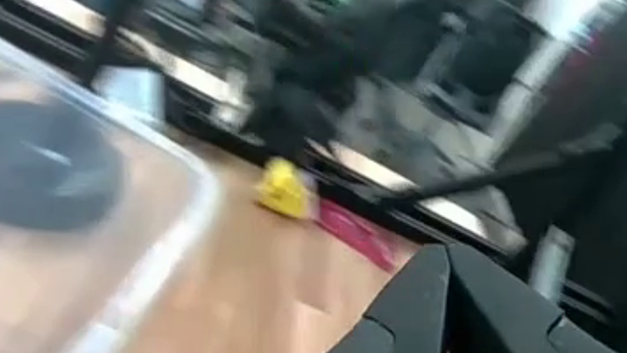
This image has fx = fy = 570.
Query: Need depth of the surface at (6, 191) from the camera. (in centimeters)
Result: 43.9 centimeters
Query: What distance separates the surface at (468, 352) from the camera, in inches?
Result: 3.2 inches
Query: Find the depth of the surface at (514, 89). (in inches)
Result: 126.4 inches
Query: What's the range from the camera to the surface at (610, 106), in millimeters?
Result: 3001 millimeters
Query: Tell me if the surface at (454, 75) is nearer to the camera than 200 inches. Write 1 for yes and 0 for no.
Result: 1
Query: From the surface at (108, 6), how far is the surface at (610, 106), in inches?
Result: 122.7 inches
